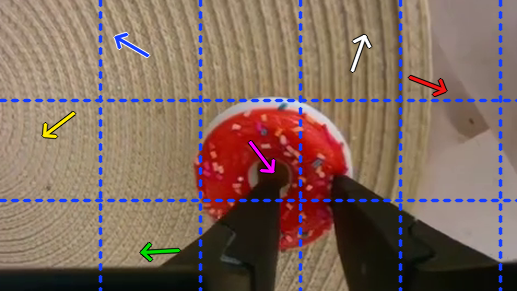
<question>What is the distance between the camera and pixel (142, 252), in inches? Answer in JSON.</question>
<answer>{"result_in": 5.7}</answer>
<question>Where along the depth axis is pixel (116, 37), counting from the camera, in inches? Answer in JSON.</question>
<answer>{"result_in": 5.0}</answer>
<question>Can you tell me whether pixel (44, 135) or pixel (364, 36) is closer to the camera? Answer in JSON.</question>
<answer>{"result": "pixel (364, 36)"}</answer>
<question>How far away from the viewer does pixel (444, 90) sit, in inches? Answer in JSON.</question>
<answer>{"result_in": 4.1}</answer>
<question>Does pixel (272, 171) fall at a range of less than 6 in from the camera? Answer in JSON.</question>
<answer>{"result": true}</answer>
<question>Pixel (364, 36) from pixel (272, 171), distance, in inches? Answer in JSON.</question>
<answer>{"result_in": 1.9}</answer>
